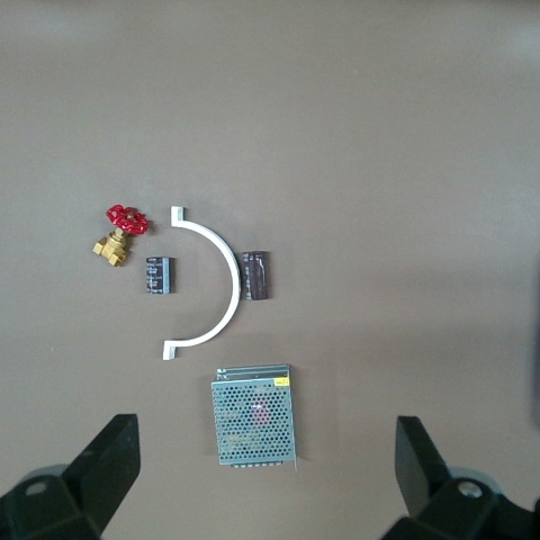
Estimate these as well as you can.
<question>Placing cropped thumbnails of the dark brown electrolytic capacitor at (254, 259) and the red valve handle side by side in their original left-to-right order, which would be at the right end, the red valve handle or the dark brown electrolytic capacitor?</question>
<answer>the dark brown electrolytic capacitor</answer>
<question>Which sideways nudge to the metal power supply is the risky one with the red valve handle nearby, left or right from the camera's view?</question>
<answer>left</answer>
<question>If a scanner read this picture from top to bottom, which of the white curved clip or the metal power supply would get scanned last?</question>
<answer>the metal power supply</answer>
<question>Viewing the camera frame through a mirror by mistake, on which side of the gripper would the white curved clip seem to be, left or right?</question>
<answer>right</answer>
